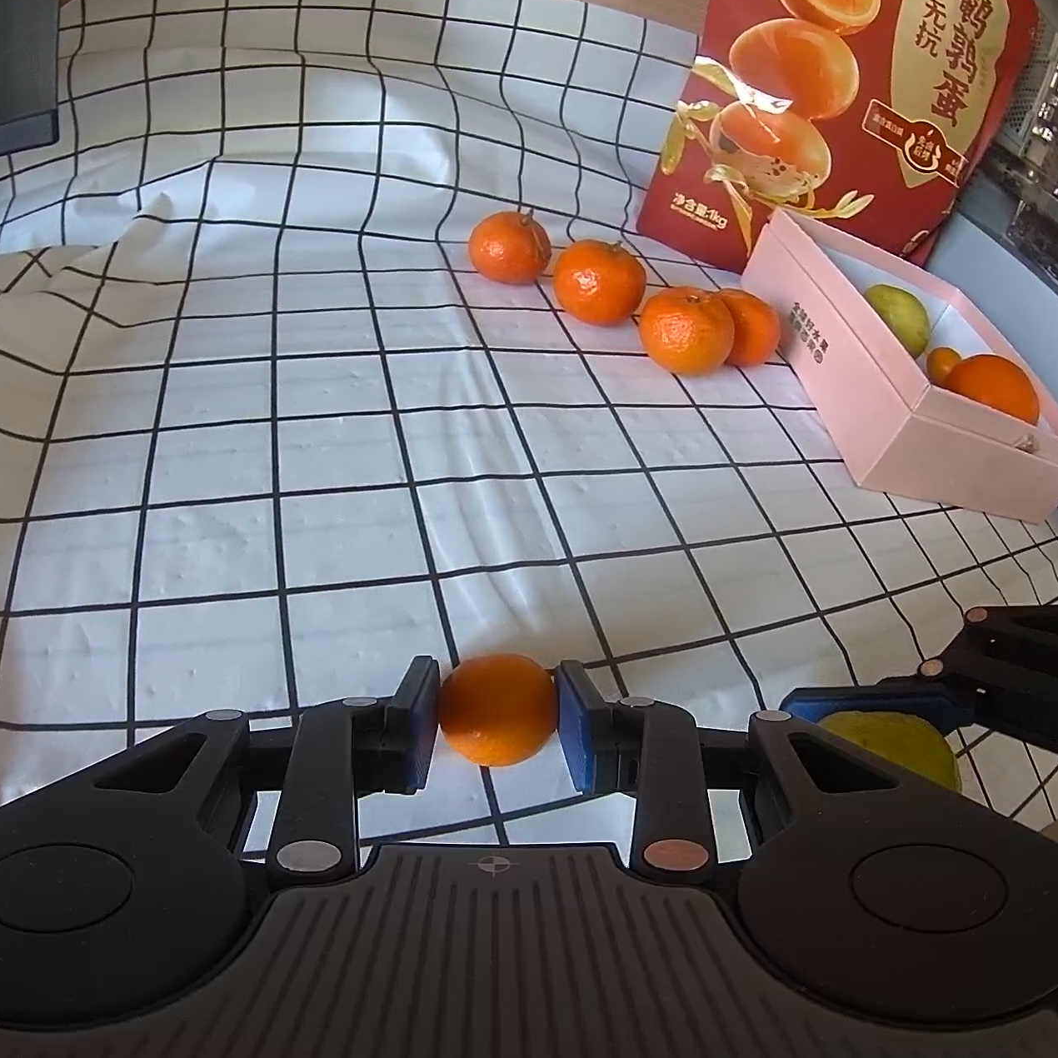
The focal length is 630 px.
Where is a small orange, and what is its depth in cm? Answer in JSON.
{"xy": [496, 702], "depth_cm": 13.8}
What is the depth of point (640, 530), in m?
0.23
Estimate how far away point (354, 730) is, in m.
0.10
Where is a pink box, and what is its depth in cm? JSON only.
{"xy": [913, 439], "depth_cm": 24.6}
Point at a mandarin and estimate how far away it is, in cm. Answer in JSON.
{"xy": [506, 247], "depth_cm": 30.2}
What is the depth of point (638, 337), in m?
0.32
